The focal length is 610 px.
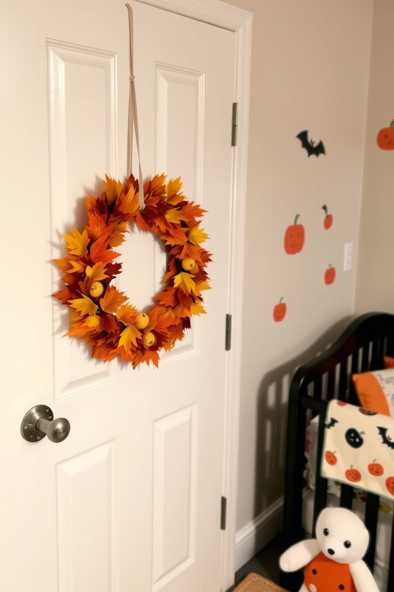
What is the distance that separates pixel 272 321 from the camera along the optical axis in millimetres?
2347

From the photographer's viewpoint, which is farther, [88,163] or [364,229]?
[364,229]

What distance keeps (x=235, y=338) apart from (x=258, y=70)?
2.96 ft

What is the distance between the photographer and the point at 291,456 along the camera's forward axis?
2.13m

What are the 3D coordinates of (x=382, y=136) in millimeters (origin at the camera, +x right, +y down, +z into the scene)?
(828, -711, 2710)

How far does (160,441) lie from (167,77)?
1029 millimetres

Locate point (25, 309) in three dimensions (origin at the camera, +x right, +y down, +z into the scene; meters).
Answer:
(-0.38, 0.03, 1.35)

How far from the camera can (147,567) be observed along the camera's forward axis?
1818mm

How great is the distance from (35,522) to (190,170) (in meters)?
1.01

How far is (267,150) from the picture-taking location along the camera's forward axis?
84.3 inches

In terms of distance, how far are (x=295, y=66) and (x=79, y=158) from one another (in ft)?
3.78

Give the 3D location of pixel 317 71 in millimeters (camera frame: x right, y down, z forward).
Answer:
(468, -869, 2349)

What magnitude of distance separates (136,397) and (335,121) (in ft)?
4.94

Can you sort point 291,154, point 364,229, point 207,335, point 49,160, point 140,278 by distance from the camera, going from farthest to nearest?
point 364,229 > point 291,154 > point 207,335 > point 140,278 > point 49,160

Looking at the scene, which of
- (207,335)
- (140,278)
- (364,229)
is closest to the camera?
(140,278)

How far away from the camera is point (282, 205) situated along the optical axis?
7.46ft

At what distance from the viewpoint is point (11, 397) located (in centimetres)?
135

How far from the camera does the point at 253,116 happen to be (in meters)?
2.05

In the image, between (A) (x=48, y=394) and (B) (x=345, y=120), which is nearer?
(A) (x=48, y=394)

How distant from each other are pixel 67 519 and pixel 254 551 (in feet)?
3.77

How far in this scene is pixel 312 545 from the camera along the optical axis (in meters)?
2.05

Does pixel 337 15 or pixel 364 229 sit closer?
pixel 337 15

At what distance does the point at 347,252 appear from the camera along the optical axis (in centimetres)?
279
